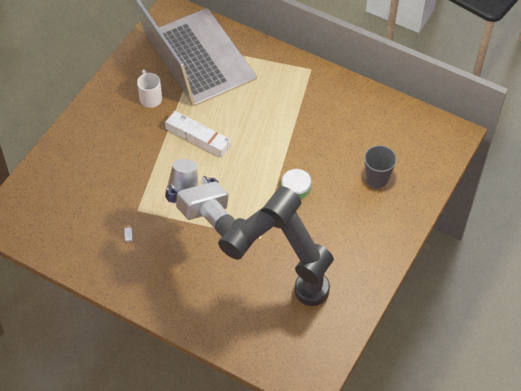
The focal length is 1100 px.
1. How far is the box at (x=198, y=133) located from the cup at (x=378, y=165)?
around 1.7 feet
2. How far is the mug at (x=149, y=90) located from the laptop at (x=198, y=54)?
around 0.8 feet
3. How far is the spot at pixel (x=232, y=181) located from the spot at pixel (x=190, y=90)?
around 1.0 feet
